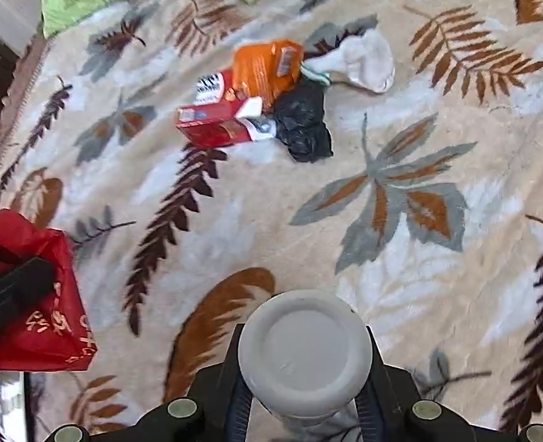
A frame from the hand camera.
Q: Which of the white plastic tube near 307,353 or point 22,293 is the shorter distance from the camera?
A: white plastic tube near 307,353
